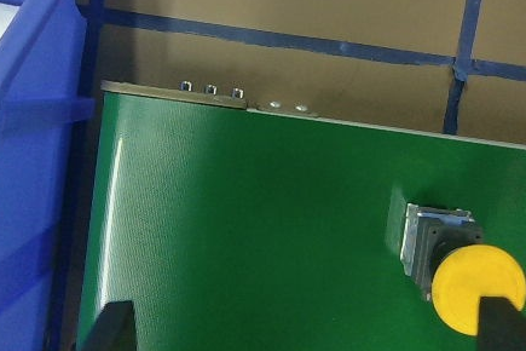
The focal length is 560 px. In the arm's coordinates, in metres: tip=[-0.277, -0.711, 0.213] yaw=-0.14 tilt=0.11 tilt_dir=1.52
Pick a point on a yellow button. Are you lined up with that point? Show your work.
Yellow button: pixel (474, 272)
Going straight down, the gripper lands at: (286, 218)
Offset right in the image ≈ 0.077 m
Offset up in the image ≈ -0.011 m
Image right, in the arm's axes = (cos(yaw), sin(yaw)) = (cos(-0.14), sin(-0.14)) = (0.990, -0.140)
Image up, in the arm's axes = (-sin(yaw), cos(yaw)) = (0.140, 0.990)
Move = offset right × image right + offset up × image up = 0.077 × (0.990, -0.140) + (-0.011) × (0.140, 0.990) = (0.075, -0.022) m
New position = tip + move = (-0.277, -0.711) + (0.075, -0.022) = (-0.202, -0.733) m
Distance to move = √(0.075² + (-0.022)²) = 0.078 m
Lined up (within 0.02 m)? 0.078 ≥ 0.02, so no
